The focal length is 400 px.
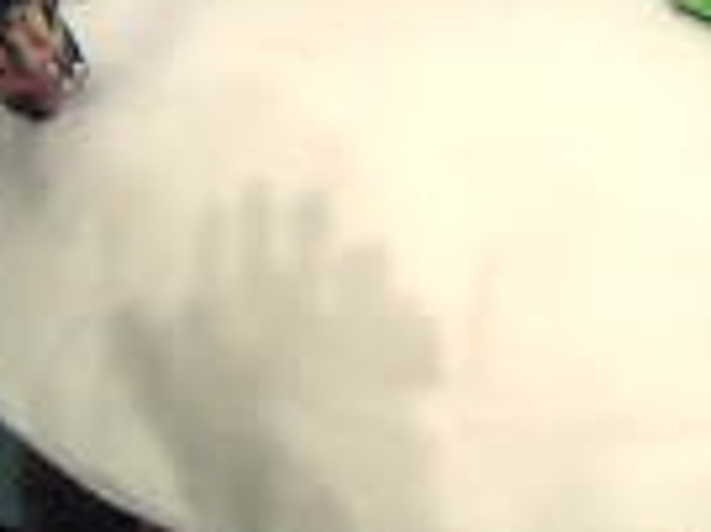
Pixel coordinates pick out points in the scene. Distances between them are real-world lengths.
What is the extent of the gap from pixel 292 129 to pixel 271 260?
84 mm

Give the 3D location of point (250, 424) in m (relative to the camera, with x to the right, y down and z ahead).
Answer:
(-0.058, 0.084, 0.218)

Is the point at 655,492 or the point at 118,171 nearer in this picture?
the point at 655,492

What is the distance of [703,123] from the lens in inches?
8.55

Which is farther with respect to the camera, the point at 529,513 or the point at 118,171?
the point at 118,171

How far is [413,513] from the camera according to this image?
20.2 centimetres

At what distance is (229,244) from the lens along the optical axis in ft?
0.798

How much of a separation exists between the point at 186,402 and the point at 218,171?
0.444 ft

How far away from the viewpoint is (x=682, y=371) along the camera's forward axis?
190 mm

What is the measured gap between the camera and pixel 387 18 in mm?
261

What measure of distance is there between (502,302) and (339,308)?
3.49 inches

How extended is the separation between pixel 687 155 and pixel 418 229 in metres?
0.202

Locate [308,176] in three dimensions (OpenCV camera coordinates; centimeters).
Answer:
(-3.0, -5.3, 24.6)

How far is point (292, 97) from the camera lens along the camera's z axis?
25.6 cm

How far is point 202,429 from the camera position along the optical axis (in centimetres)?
22.2

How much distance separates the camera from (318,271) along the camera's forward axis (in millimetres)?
233

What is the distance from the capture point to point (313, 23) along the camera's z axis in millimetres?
267

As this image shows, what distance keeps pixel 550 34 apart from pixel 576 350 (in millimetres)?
233

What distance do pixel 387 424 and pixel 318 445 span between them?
0.037m

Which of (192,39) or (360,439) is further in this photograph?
(192,39)

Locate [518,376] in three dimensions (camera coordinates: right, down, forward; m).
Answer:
(0.083, 0.062, 0.207)
